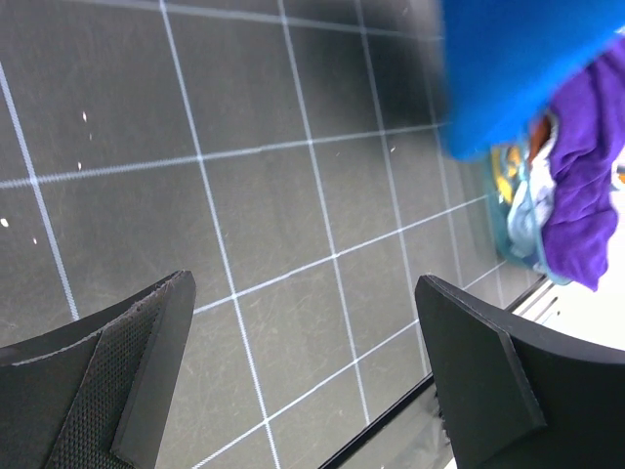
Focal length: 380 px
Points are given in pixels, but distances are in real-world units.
Input: Next, the distance between pixel <516, 375> and pixel <289, 351>. Answer in a sentence.
Output: The actual distance between pixel <516, 375> and pixel <289, 351> is close to 26.7 centimeters.
Input: Please give distance of pixel <97, 50> from pixel <590, 29>. Answer in a sentence.
Output: The direct distance between pixel <97, 50> and pixel <590, 29> works out to 32.3 centimeters.
Input: Is pixel <97, 50> or pixel <518, 443> the nearer one? Answer in a sentence.
Output: Looking at pixel <97, 50> and pixel <518, 443>, the camera sits closer to pixel <518, 443>.
Input: checking depth order, pixel <516, 375> or pixel <590, 29> nearer the camera? Answer in a sentence.
Output: Between pixel <516, 375> and pixel <590, 29>, the one more in the foreground is pixel <516, 375>.
Input: I'd like to know the distance between pixel <518, 443> and pixel <212, 431>. Answer in a sentence.
Output: In the real scene, pixel <518, 443> and pixel <212, 431> are separated by 25.6 centimeters, point to point.
Input: How far back from the lens is pixel <289, 351>? Answer in a sentence.
Output: The distance between the camera and pixel <289, 351> comes out to 33.0 centimeters.
Input: I'd like to know which is nearer the camera: pixel <212, 431> or pixel <337, 43>. Answer in a sentence.
Output: Weighing pixel <212, 431> against pixel <337, 43> for camera distance, the nearer is pixel <212, 431>.
